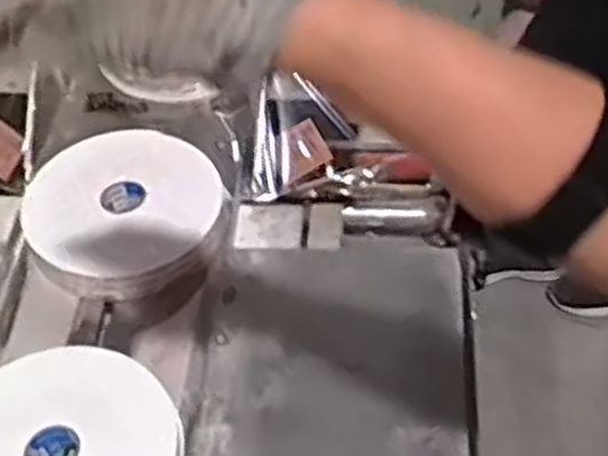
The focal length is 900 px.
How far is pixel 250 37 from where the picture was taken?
34.3 cm

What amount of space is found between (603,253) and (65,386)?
47.4cm

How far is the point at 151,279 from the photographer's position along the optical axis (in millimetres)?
788

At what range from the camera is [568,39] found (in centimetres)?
150.6

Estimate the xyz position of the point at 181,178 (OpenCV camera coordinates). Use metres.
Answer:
(-0.115, -0.047, 0.857)

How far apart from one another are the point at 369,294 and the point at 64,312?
0.888 feet

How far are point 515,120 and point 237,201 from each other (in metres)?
0.549

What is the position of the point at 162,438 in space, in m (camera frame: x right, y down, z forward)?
(-0.106, 0.158, 0.684)

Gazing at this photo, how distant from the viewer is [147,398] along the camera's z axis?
0.700 metres

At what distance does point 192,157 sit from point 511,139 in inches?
21.62

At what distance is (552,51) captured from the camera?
59.98 inches

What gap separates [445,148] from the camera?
357 mm

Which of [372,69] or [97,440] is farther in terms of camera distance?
[97,440]

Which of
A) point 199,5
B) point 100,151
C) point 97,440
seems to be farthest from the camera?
point 100,151

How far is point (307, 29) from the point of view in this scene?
0.340 m

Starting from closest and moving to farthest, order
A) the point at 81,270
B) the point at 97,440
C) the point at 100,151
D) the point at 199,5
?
1. the point at 199,5
2. the point at 97,440
3. the point at 81,270
4. the point at 100,151

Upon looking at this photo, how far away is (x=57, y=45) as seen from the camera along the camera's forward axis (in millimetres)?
353

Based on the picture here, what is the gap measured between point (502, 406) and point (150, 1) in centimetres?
137.4

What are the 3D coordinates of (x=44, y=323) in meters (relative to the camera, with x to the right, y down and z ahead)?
(-0.225, 0.083, 0.795)

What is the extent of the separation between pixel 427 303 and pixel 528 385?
0.920 meters

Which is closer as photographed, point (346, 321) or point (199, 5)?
point (199, 5)

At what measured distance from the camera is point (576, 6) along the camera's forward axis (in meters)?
1.456

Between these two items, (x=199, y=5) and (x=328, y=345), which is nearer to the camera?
(x=199, y=5)
